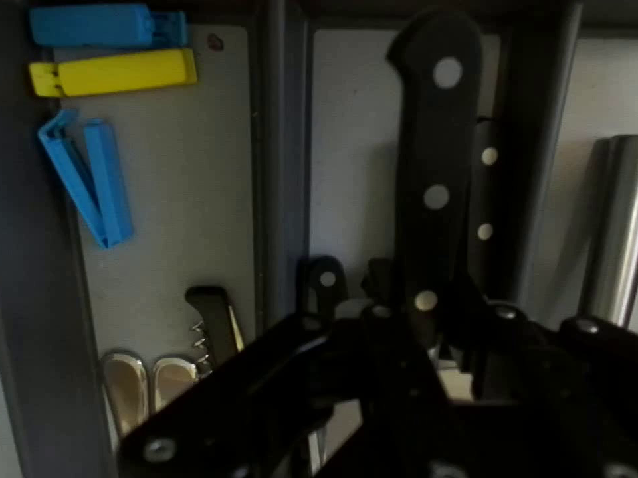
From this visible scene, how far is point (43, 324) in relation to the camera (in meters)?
0.224

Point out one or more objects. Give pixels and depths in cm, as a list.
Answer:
- tray (347, 147): 22.3 cm

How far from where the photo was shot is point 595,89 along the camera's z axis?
21.4 cm

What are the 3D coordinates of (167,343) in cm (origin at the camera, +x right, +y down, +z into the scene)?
(-7.8, 5.4, 25.2)

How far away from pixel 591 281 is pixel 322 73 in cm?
15.1

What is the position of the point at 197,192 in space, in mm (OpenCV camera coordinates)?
(-56, -22, 228)

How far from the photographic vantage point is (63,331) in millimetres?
237

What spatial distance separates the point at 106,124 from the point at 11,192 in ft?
0.153

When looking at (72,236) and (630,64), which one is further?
(72,236)

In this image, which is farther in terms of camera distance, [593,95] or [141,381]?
[141,381]

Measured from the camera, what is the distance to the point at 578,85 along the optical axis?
0.213 m

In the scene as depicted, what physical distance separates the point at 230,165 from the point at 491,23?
0.128 m

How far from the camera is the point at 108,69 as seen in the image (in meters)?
0.200

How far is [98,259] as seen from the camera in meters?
0.239

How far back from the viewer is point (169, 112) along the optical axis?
0.216 metres

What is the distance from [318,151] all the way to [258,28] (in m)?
0.058

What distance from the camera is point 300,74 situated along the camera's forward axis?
0.655 ft

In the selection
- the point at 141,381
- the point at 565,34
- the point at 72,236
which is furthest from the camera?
the point at 141,381
